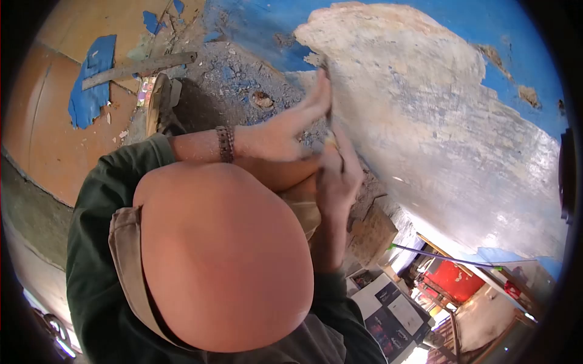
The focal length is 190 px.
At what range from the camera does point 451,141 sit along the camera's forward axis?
0.196m

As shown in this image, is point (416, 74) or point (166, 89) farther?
point (166, 89)

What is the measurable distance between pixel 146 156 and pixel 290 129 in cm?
18.2

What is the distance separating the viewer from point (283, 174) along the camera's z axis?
1.330 feet

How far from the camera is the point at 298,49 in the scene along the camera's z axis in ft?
0.823

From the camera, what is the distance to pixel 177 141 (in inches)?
7.78

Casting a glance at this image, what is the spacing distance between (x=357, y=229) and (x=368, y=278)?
0.701 metres

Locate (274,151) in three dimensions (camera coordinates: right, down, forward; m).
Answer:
(-0.016, -0.030, 0.231)

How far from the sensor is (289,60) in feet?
1.022

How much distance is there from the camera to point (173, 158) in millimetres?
184

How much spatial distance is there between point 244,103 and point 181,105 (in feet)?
0.501

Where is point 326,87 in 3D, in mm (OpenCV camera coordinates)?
(56, -126, 241)

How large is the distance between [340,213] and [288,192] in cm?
21.4

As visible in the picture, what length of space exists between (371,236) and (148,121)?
102.8cm

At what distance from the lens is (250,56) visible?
0.362 m

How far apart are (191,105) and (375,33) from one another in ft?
1.251

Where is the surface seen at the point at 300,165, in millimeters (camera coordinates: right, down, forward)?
(28, -23, 405)

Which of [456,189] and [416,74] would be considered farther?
[456,189]

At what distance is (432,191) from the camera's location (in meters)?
0.425

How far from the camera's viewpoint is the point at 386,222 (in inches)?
33.08
